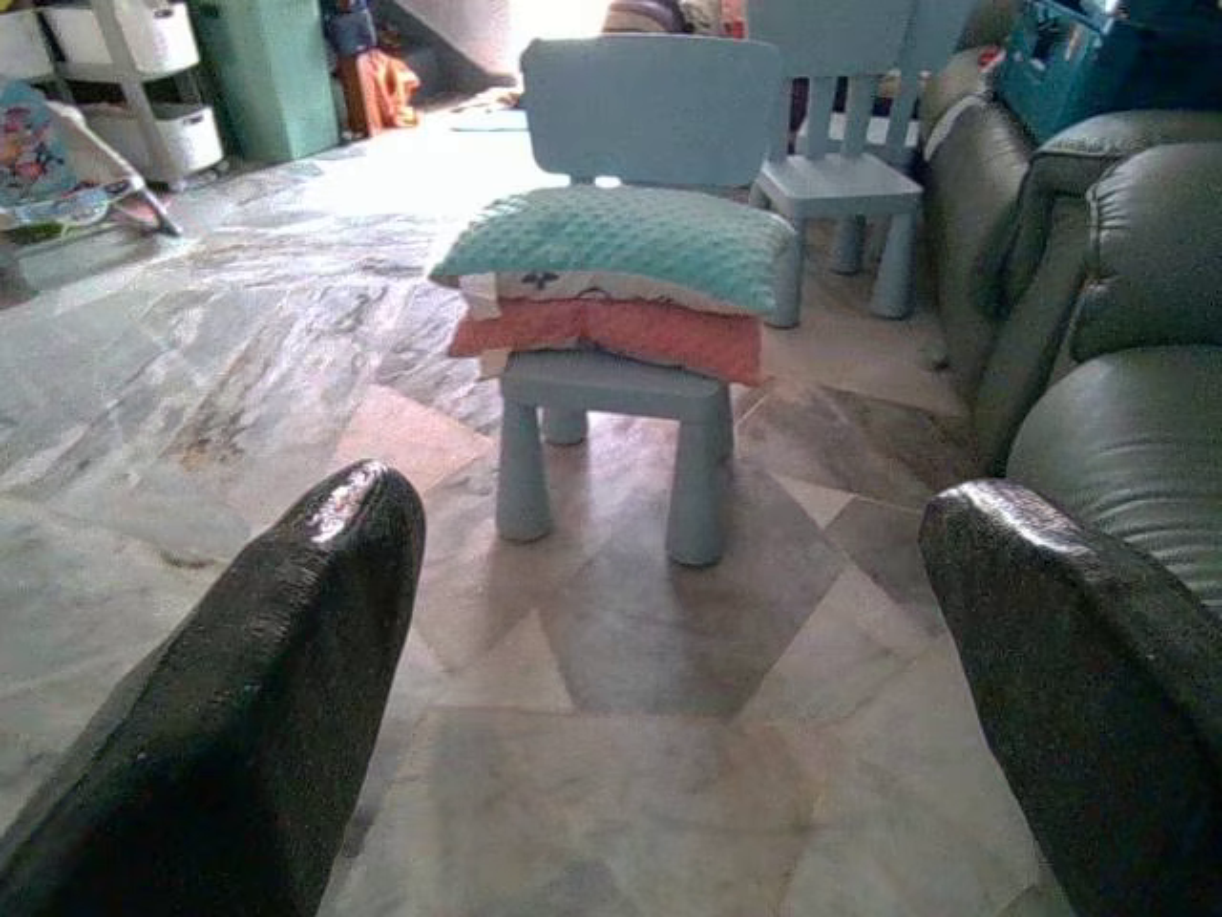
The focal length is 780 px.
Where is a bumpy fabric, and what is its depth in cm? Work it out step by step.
Location: (707, 243)
Edges: (465, 227), (779, 258)
Apparent span = sqrt((779 - 465)^2 + (258 - 227)^2) = 316 px
True span: about 42.6 cm
Depth = focal length * true span / apparent span = 780 * 42.6 / 316 = 105.2 cm
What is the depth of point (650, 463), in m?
1.414
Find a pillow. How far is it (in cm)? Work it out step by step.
Location: (715, 344)
Edges: (463, 320), (760, 349)
Apparent span = sqrt((760 - 463)^2 + (349 - 320)^2) = 298 px
True span: about 40.6 cm
Depth = focal length * true span / apparent span = 780 * 40.6 / 298 = 106.3 cm
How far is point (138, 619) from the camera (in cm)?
112.8
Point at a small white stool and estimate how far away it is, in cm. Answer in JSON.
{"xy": [569, 383], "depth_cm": 106.6}
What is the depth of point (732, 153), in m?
1.147
